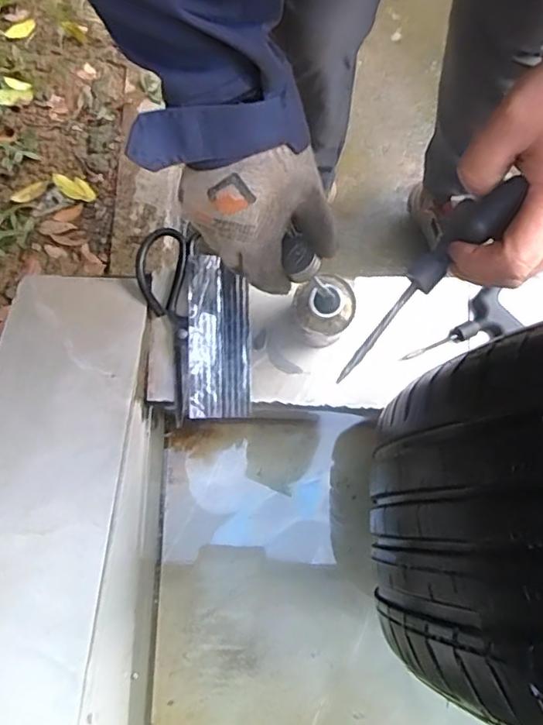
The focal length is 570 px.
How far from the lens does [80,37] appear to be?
1014 mm

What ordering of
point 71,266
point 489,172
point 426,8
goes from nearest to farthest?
point 489,172
point 71,266
point 426,8

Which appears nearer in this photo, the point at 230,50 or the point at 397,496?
the point at 230,50

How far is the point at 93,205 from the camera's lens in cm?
95.3

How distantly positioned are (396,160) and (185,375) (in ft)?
2.27

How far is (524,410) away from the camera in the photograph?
30.0 centimetres

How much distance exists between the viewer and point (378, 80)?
3.644 ft

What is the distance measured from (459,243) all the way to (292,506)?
389mm

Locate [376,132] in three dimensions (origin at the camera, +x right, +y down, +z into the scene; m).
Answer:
(0.202, -0.444, 1.092)

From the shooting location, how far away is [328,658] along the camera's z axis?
67.3 centimetres

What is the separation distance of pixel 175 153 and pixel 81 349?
0.964 ft

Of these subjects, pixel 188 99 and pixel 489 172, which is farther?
pixel 188 99

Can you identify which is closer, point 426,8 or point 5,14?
point 5,14

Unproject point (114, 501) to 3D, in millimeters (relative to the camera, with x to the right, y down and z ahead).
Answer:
(-148, 131, 532)

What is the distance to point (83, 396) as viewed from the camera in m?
0.59

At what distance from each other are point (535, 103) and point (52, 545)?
49.8 centimetres

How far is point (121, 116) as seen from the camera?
3.251ft

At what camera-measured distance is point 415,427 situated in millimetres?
386

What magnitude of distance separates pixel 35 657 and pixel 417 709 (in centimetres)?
43.4

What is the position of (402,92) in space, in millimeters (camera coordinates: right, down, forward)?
(258, -531, 1113)

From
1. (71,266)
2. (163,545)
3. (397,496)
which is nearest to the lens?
(397,496)

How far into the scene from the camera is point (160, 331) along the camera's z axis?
645 mm

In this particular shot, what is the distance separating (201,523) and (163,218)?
19.91 inches
